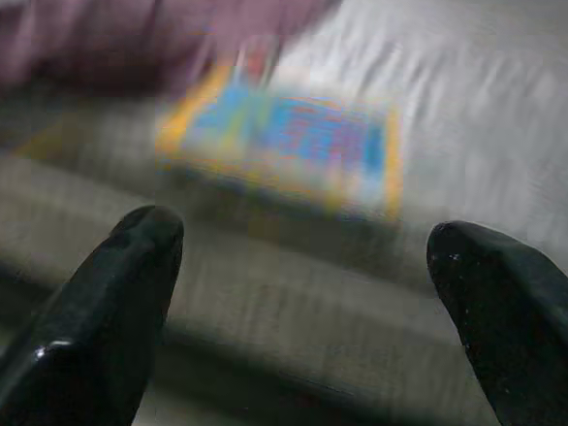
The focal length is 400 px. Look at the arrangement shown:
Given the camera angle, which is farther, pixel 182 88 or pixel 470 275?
pixel 182 88

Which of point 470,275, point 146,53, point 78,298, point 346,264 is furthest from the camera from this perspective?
point 146,53

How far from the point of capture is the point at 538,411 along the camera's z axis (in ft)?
0.203

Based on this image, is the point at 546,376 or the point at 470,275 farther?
the point at 470,275

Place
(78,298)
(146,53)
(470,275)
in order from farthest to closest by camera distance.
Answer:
(146,53) → (470,275) → (78,298)

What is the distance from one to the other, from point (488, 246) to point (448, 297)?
0.019 meters

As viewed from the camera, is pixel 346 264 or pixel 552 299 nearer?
pixel 552 299

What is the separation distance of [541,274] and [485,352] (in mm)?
19

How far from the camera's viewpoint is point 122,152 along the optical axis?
305 mm

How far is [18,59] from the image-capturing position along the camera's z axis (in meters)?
0.271

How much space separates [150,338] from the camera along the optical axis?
0.261 ft

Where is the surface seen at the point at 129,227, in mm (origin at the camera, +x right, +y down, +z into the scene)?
(-32, 3, 80)

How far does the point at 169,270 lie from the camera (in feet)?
0.288

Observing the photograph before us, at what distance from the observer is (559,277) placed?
67mm

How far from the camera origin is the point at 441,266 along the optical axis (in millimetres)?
96

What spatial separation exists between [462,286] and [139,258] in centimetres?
6.7

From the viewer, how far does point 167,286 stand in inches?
3.49

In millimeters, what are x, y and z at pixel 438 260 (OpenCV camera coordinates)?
(38, 12, 97)

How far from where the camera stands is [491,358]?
74 mm

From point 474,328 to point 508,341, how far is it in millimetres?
11

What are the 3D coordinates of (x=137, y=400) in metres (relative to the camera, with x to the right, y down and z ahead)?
(-0.028, 0.036, 0.076)
